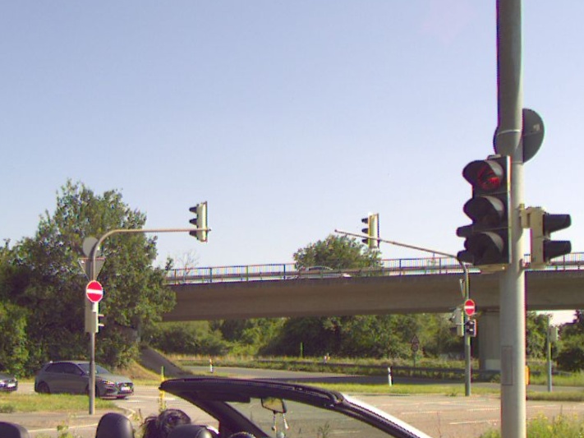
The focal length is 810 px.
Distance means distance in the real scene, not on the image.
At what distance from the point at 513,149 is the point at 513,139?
0.62 feet

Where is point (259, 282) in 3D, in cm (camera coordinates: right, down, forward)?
(-234, 418, 5633)

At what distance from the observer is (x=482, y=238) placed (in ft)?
30.7

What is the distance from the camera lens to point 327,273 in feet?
181

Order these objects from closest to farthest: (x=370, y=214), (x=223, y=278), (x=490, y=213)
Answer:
(x=490, y=213) → (x=370, y=214) → (x=223, y=278)

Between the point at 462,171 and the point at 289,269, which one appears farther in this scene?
the point at 289,269

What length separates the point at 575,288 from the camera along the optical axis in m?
59.3

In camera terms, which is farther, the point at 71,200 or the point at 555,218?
the point at 71,200

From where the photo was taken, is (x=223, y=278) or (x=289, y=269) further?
(x=289, y=269)

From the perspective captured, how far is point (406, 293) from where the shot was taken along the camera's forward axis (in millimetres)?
58690

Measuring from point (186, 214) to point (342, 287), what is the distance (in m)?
34.1

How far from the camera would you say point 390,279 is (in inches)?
2254

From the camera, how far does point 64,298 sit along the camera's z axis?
50218 millimetres

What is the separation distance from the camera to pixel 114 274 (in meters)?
47.1

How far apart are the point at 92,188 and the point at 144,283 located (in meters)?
6.47

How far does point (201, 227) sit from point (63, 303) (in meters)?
25.6

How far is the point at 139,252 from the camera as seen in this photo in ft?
162

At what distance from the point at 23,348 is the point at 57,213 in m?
8.18

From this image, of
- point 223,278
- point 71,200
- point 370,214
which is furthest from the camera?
point 223,278

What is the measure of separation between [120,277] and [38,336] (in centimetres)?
600

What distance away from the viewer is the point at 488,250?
935 centimetres

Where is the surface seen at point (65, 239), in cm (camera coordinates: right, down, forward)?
(-1419, 110, 4959)

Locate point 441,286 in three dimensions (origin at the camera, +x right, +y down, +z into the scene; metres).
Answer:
(9.88, 4.58, 58.77)
